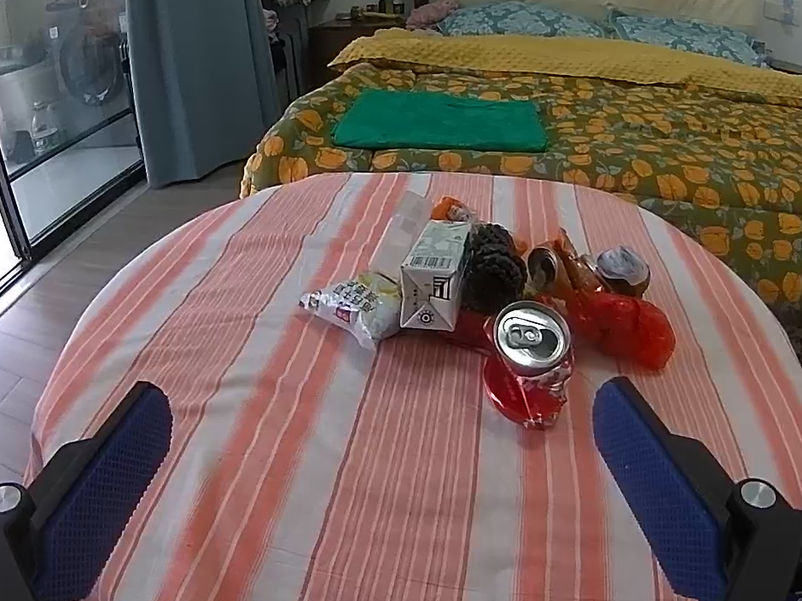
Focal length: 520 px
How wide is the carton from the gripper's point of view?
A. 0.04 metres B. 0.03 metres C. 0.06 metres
A.
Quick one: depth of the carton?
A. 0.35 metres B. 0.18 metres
A.
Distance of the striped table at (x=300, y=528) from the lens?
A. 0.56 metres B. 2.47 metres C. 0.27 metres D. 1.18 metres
C.
